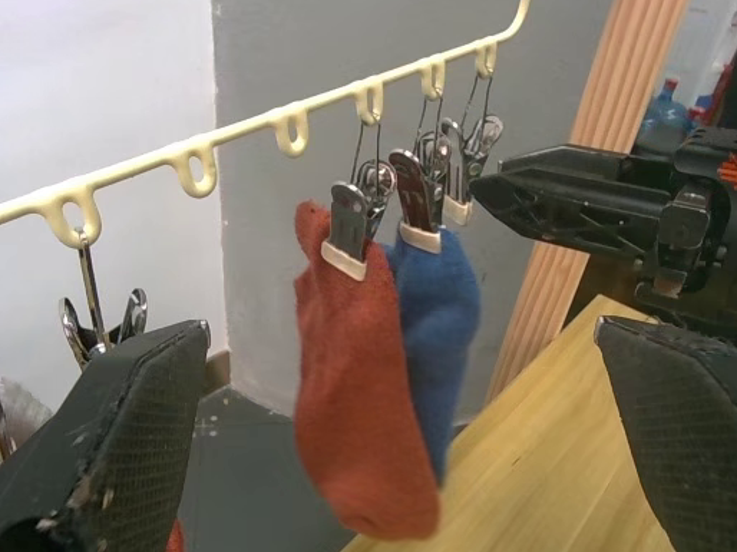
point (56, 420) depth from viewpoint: 6.6 cm
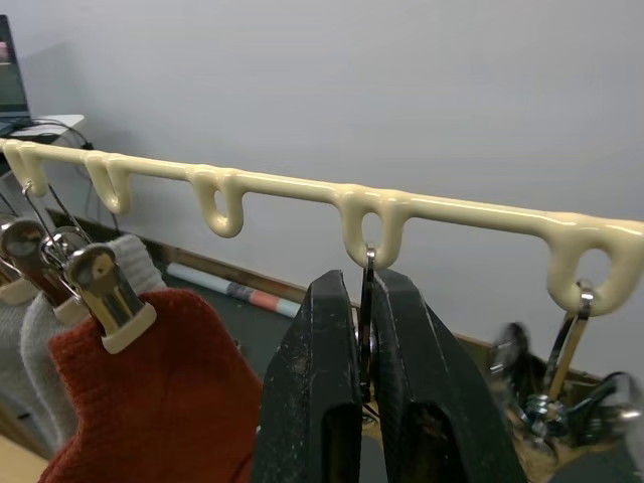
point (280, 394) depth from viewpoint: 6.3 cm
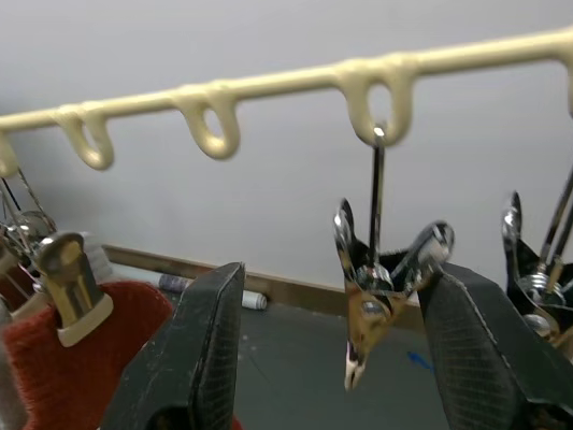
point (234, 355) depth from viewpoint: 8.4 cm
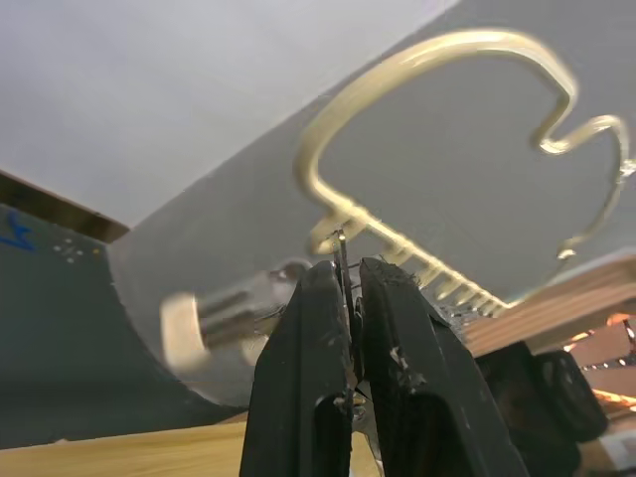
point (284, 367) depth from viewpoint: 6.4 cm
